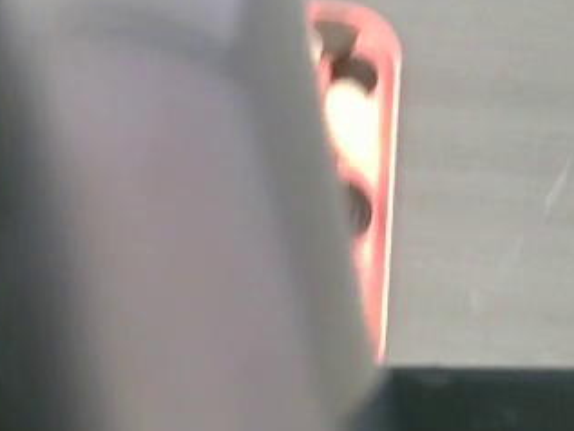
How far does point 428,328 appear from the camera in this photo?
0.39 meters

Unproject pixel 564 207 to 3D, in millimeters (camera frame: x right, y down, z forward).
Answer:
(150, -5, 414)

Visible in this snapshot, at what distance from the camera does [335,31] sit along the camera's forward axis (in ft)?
1.37

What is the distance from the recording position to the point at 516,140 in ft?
1.39

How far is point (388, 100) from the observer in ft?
1.35

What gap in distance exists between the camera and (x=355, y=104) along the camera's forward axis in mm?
402

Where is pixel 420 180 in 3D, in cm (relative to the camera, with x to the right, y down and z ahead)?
(7.3, -2.0, 40.9)

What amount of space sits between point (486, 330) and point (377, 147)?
11.1 cm

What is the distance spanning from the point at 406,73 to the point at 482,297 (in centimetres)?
13.4

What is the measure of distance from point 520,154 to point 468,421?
40.6cm

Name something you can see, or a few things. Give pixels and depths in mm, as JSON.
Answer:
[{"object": "tray", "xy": [377, 163], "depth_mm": 399}]

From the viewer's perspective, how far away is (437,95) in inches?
16.72

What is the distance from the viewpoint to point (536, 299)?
398 mm

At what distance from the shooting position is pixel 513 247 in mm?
404
